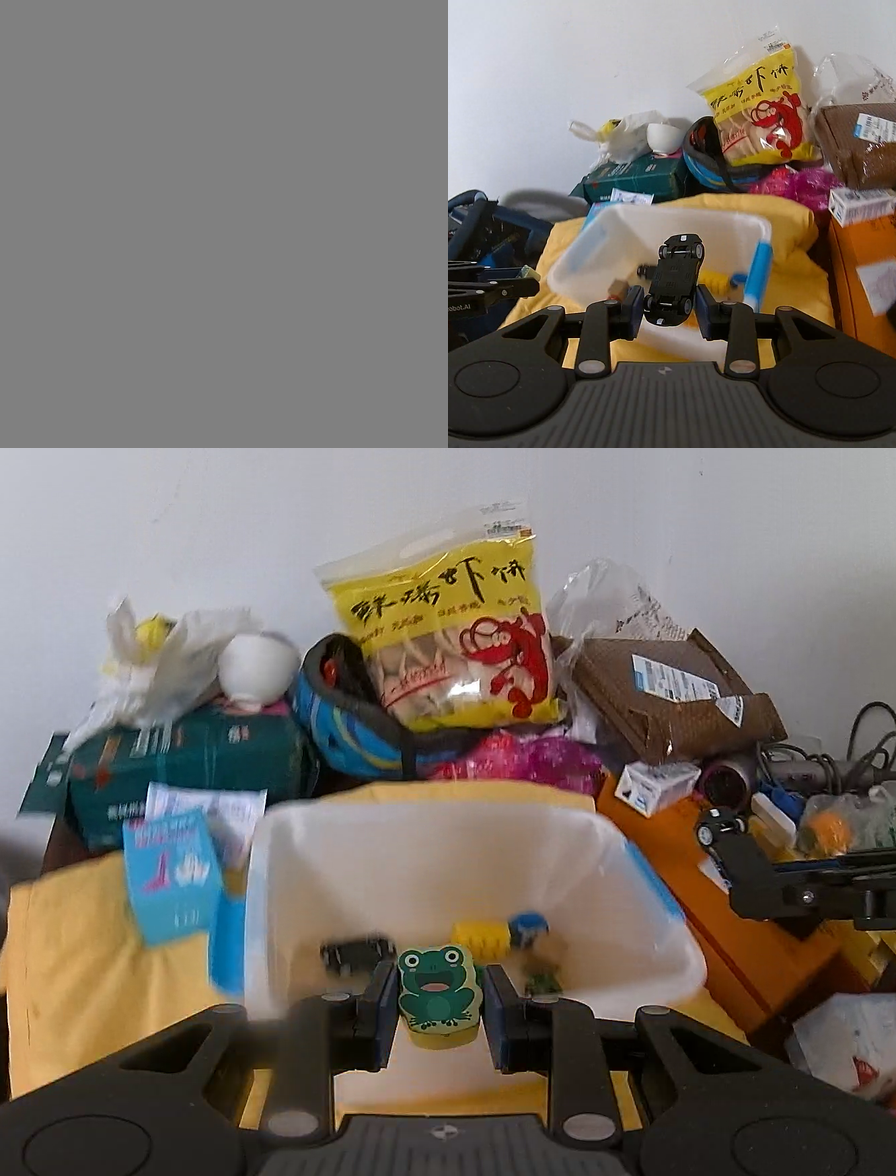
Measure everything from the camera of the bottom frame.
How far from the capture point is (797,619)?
1.866 ft

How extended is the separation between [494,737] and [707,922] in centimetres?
32.6

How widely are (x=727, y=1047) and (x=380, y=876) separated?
0.332 m

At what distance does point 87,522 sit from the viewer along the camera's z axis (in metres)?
0.405

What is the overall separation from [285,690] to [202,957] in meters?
0.332

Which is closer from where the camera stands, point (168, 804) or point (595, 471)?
point (168, 804)

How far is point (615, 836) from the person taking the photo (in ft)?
1.260

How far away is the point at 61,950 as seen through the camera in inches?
12.13

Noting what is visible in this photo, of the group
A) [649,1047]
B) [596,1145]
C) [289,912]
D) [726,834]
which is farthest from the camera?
[289,912]

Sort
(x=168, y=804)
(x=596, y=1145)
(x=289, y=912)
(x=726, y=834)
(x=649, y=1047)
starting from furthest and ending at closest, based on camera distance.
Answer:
(x=168, y=804)
(x=289, y=912)
(x=726, y=834)
(x=649, y=1047)
(x=596, y=1145)

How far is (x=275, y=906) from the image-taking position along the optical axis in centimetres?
29.5

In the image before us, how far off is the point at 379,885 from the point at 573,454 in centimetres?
64.5

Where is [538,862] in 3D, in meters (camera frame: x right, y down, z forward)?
(0.077, 0.043, 0.422)

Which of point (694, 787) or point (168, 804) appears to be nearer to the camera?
point (168, 804)

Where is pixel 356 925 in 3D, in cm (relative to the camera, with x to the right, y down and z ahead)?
(-7.7, 9.5, 41.1)

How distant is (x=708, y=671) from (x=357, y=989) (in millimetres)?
608

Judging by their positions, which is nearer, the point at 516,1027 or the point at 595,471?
the point at 516,1027

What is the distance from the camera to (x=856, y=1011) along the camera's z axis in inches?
13.03

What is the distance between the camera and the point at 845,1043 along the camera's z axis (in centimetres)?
31.6

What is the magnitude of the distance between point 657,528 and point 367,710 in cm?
58.8

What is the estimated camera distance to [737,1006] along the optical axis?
40.9 cm

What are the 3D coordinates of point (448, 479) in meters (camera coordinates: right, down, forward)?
(0.003, -0.434, 0.548)

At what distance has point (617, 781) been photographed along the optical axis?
0.562 m
